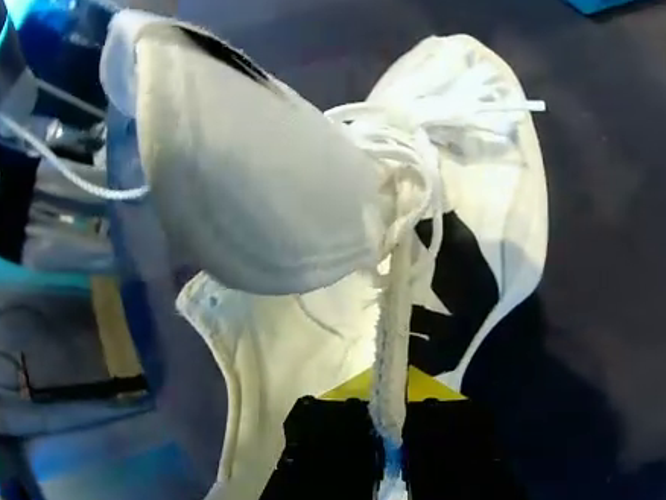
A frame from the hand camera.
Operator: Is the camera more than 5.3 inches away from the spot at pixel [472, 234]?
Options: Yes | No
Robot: Yes
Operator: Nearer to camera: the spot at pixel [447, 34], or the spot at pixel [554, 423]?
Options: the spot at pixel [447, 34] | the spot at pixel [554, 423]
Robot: the spot at pixel [554, 423]
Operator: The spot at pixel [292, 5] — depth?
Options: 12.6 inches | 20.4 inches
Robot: 12.6 inches
